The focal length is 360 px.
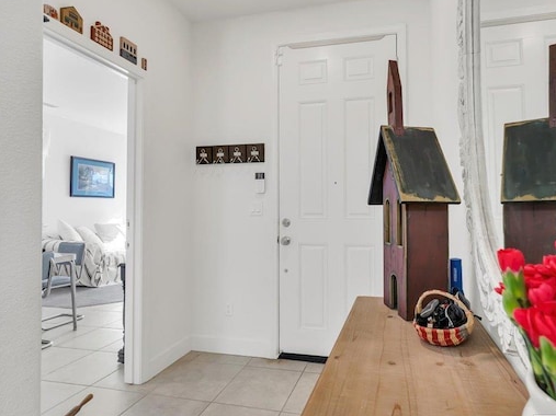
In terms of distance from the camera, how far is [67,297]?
485 centimetres

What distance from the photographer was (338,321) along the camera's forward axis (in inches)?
104

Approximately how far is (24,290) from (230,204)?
1882 millimetres

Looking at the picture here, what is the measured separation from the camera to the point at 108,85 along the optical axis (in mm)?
4455

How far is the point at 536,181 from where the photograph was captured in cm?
65

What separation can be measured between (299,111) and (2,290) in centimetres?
219

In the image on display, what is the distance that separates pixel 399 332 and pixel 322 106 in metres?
2.08

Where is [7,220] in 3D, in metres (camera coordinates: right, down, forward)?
(-0.75, 0.04, 1.05)

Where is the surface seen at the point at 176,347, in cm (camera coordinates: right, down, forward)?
(-76, 106, 276)

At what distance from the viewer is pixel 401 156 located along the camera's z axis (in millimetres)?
1088

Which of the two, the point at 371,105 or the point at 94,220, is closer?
the point at 371,105

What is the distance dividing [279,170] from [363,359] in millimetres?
2103

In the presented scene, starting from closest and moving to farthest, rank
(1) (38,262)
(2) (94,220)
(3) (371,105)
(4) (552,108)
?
(4) (552,108), (1) (38,262), (3) (371,105), (2) (94,220)

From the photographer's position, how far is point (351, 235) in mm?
2637

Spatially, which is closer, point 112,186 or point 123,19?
point 123,19

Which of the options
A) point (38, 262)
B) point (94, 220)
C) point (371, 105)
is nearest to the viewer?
point (38, 262)

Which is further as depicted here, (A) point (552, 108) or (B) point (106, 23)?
(B) point (106, 23)

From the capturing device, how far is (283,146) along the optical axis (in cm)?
279

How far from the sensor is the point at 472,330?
92cm

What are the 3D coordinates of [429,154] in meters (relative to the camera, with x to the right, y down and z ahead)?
(0.47, -0.16, 1.10)

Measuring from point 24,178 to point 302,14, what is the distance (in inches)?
93.0

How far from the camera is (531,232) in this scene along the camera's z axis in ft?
2.23

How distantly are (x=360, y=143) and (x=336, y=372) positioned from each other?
83.5 inches
